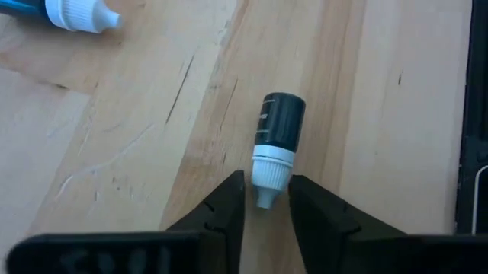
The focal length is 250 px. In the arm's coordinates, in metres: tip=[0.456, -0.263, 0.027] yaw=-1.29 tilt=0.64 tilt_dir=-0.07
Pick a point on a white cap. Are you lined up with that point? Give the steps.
White cap: at (271, 164)
Going straight down, the gripper lands at: (268, 182)
Gap right in the picture ~ -0.003 m
Gap up in the picture ~ 0.006 m
Picture right, in the arm's axes = (cos(yaw), sin(yaw)) = (cos(-1.29), sin(-1.29)) = (0.277, -0.961)
Picture up, in the arm's axes = (-sin(yaw), cos(yaw)) = (0.961, 0.277)
Move = gap right * picture right + gap up * picture up = -0.003 * (0.277, -0.961) + 0.006 * (0.961, 0.277) = (0.005, 0.005) m
Target = tip + move = (0.456, -0.263) + (0.005, 0.005) = (0.461, -0.258) m
Length of the move = sqrt(0.005**2 + 0.005**2) = 0.007 m
Lined up (within 0.02 m)? 0.007 < 0.02, so yes
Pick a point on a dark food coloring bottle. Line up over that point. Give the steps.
Dark food coloring bottle: at (278, 121)
Going straight down, the gripper lands at: (268, 182)
Gap right in the picture ~ -0.001 m
Gap up in the picture ~ 0.023 m
Picture right, in the arm's axes = (cos(yaw), sin(yaw)) = (cos(-1.29), sin(-1.29)) = (0.277, -0.961)
Picture up, in the arm's axes = (-sin(yaw), cos(yaw)) = (0.961, 0.277)
Move = gap right * picture right + gap up * picture up = -0.001 * (0.277, -0.961) + 0.023 * (0.961, 0.277) = (0.022, 0.007) m
Target = tip + move = (0.456, -0.263) + (0.022, 0.007) = (0.478, -0.256) m
Length of the move = sqrt(0.022**2 + 0.007**2) = 0.023 m
Lined up to begin with (within 0.02 m)? 0.023 >= 0.02, so no
